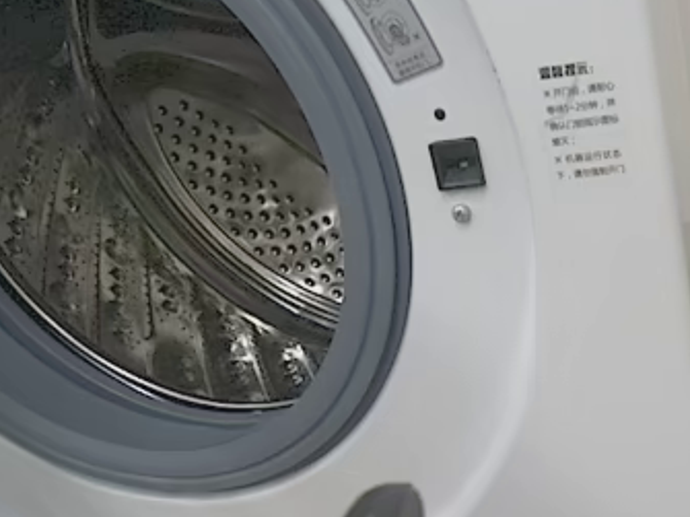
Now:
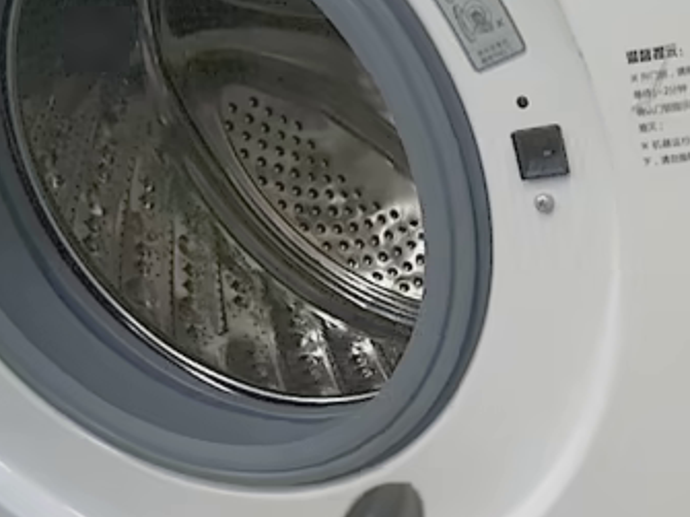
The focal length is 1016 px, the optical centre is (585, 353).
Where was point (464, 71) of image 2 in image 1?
[382, 82]
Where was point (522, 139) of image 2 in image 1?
[439, 150]
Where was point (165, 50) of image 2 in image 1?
[94, 52]
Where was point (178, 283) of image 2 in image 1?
[104, 286]
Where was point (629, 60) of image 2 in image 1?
[541, 76]
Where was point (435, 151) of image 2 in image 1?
[354, 161]
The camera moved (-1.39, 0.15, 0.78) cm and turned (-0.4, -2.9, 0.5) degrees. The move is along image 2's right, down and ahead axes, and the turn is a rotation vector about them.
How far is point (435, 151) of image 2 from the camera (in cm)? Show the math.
In image 1: (354, 161)
Lens distortion: small
Without the rotation = (354, 161) rotated by (0.4, 2.9, -0.5) degrees = (406, 157)
Shift in x = 406 − 435 = -29 px
Pixels from centre = 406 − 585 = -179 px
Depth = (focal length × move right − pixels from centre × move ahead) / shift = (1016 × (-1.39) − (-179) × 0.78) / (-29) = (-1412.24 − (-139.62)) / (-29) = -1272.62 / (-29) = 43.9 cm
